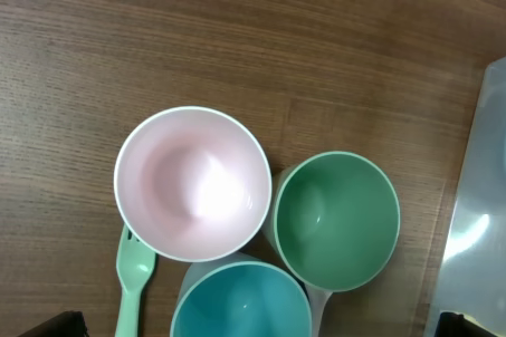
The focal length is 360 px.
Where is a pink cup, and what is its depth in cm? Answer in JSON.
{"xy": [192, 174], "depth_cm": 25.5}
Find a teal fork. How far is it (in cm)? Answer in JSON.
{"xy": [135, 256], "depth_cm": 24.8}
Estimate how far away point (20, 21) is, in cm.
22.5
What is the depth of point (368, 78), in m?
0.29
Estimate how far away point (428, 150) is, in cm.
30.5
